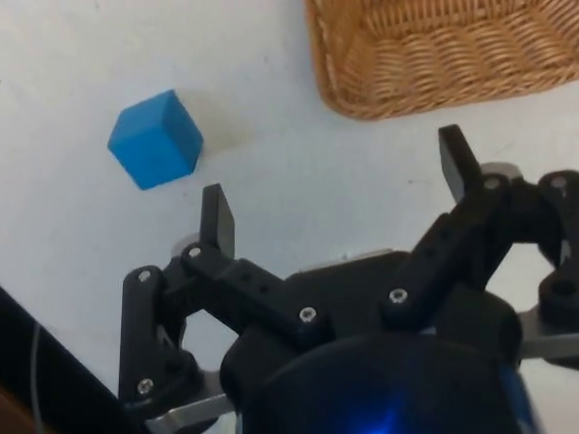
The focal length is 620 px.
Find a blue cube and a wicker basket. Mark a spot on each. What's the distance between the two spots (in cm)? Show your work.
Blue cube: at (155, 139), depth ≈ 46.1 cm
Wicker basket: at (390, 56), depth ≈ 42.7 cm
Gap in the image plane ≈ 17.4 cm
Depth gap = 46.1 - 42.7 = 3.4 cm
Total distance = √(gap in the image plane² + depth gap²) = √(17.4² + 3.4²) = 17.7 cm
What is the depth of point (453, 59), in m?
0.412
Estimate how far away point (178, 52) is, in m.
0.464
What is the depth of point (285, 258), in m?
0.611
